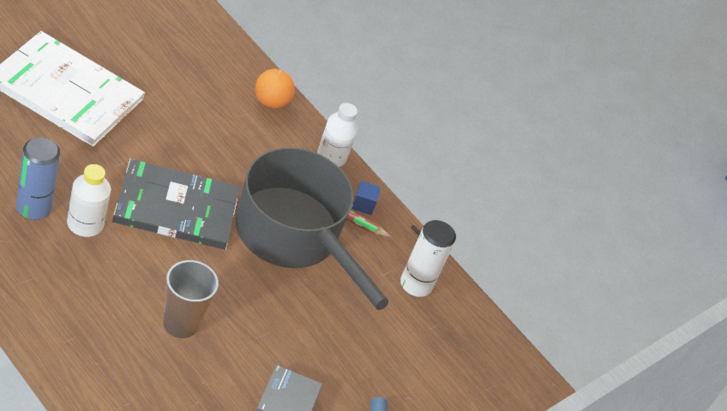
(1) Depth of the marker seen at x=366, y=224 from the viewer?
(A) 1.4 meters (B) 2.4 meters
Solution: B
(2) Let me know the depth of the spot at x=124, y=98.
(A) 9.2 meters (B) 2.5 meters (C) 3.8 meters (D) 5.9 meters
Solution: B
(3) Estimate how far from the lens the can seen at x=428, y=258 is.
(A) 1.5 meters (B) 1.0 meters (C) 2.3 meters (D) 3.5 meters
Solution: C
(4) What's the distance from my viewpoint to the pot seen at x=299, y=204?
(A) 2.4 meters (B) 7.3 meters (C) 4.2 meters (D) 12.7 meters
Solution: A
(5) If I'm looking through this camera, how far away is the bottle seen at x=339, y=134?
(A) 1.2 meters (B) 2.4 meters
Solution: B
